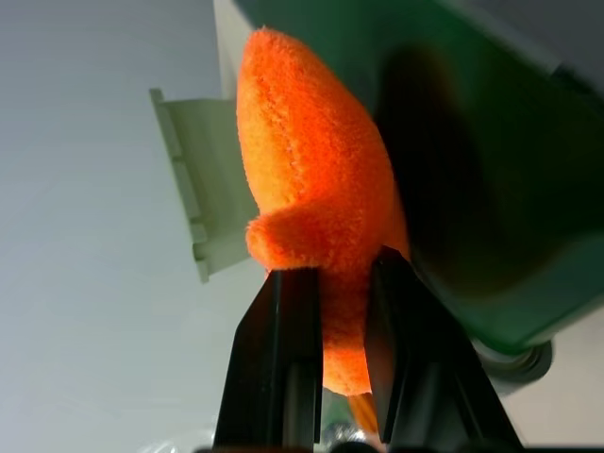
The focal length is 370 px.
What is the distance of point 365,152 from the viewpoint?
8.4 cm

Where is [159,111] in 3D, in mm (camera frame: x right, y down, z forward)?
(-202, -166, 529)

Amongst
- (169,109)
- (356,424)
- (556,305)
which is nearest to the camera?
(556,305)

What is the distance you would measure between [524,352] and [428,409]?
0.068m

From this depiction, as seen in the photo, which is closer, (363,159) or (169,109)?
(363,159)

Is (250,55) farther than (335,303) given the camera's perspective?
Yes

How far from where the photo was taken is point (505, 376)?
11.4 cm

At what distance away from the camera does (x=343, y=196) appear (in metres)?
0.080

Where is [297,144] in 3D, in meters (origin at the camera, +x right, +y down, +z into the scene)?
(-0.001, -0.020, 0.088)

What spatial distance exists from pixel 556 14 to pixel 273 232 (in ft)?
0.265

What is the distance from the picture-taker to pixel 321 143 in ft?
0.278

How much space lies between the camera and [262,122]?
97 mm

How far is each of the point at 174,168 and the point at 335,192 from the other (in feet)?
1.506

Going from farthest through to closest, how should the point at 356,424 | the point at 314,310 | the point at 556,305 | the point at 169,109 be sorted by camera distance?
1. the point at 169,109
2. the point at 356,424
3. the point at 556,305
4. the point at 314,310

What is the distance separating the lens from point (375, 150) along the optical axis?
0.086 meters

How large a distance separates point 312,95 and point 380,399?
68 millimetres

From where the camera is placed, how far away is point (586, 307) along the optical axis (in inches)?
3.29

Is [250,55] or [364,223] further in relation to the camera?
[250,55]

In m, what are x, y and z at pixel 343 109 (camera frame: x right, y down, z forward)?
(0.010, -0.028, 0.087)

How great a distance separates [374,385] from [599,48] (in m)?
0.084

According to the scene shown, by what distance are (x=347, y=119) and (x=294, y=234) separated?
0.102 ft

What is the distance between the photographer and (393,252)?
0.264 feet

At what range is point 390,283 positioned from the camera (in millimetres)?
72
